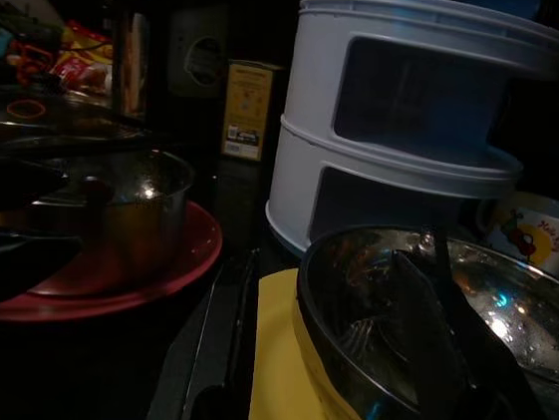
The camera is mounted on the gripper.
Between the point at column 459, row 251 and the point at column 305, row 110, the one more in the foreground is the point at column 459, row 251.
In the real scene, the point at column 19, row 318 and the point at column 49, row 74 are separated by 570 mm, point to point.
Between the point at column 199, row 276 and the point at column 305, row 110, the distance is 158 mm.
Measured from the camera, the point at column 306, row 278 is 184 mm away.
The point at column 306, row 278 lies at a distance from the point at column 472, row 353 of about 115 mm.
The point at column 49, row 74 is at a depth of 653 mm.
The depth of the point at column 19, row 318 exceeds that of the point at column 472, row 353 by 142 mm.
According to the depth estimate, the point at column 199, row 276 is 285 mm from the camera.
